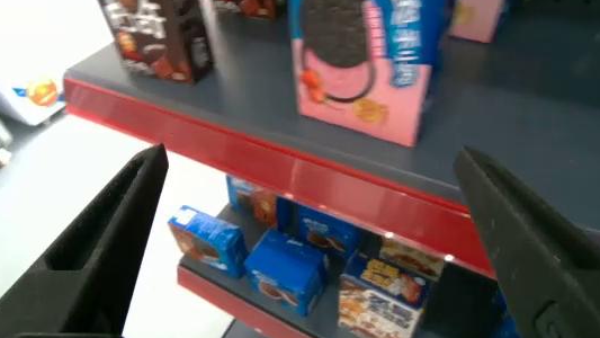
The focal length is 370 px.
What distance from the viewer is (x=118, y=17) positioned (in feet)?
1.10

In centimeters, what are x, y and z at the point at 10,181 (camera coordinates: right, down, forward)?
(-131.2, 5.8, 159.1)

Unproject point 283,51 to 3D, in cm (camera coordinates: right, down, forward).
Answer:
(-1.8, -12.2, 38.5)

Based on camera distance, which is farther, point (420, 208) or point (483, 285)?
point (483, 285)

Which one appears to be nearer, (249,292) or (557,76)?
(557,76)

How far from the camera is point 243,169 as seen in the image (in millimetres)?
313

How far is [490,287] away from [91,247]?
0.64 m

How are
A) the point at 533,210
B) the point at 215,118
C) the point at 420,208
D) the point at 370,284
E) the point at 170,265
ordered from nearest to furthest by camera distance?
the point at 533,210 < the point at 420,208 < the point at 215,118 < the point at 370,284 < the point at 170,265

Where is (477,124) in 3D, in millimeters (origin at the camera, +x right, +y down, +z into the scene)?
(133, -33, 283)

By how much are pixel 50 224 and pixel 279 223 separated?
1.21 metres

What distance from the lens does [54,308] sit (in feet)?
0.22

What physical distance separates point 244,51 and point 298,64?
140 mm

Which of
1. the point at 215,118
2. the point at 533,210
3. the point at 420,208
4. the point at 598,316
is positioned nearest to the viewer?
the point at 598,316

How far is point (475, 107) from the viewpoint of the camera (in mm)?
296

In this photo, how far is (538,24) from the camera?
0.38 meters

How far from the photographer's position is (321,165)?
0.903 ft

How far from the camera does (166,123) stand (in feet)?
1.12

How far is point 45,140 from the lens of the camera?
5.810 feet

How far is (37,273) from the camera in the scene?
0.245 feet

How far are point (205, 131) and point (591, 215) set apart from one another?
0.28m

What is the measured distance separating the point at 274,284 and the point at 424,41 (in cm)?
44.2

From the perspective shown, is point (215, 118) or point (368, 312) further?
point (368, 312)

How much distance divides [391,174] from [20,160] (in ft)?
6.55
